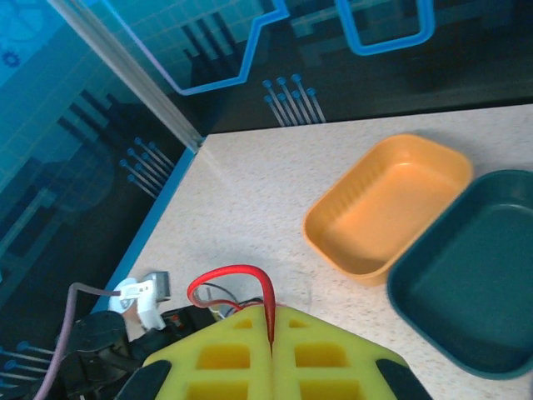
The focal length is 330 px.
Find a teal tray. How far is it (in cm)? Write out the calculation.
Position in the image: (460, 287)
Edges: (460, 196), (460, 367)
Size in the image = 367 - 196 = 171 px
Actual size ≈ 20.8 cm
Distance = focal length * actual size / size in the image = 330 * 20.8 / 171 = 40.1 cm
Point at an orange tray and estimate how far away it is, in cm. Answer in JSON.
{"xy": [369, 218], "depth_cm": 54.4}
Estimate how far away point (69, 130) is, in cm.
71.6
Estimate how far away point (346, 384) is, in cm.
5.8
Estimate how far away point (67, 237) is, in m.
0.722
